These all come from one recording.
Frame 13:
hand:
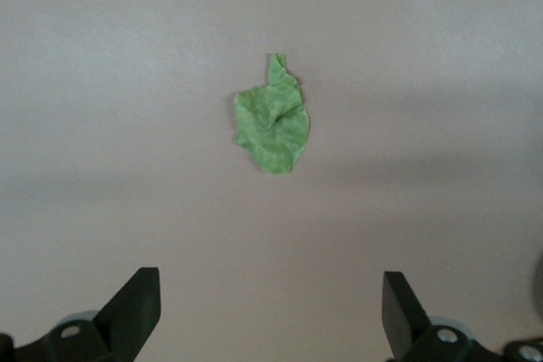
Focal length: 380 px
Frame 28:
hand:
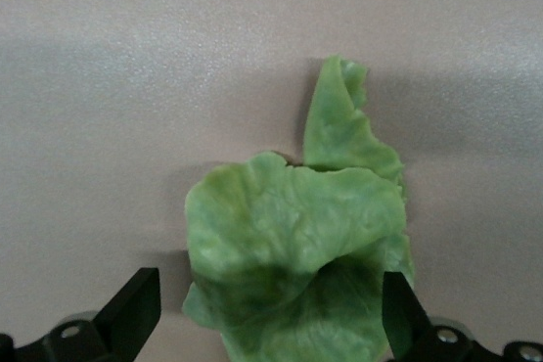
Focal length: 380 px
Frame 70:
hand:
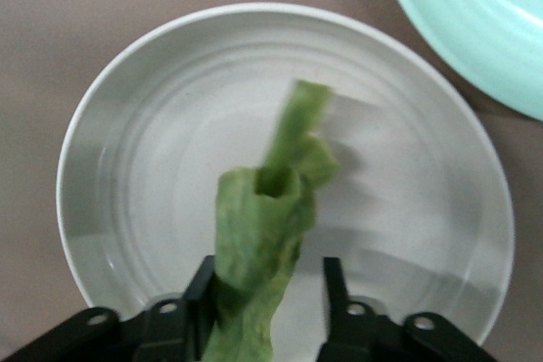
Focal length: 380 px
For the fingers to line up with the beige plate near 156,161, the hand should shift 5.4cm to the left.
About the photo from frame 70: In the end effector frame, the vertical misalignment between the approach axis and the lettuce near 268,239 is 3.2cm up.
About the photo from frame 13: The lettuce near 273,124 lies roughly 32.8cm from the fingertips.
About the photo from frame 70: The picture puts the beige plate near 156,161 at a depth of 17.5cm.
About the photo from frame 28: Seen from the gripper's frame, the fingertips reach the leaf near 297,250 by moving 1.1cm to the right, 2.6cm up and 2.2cm back.
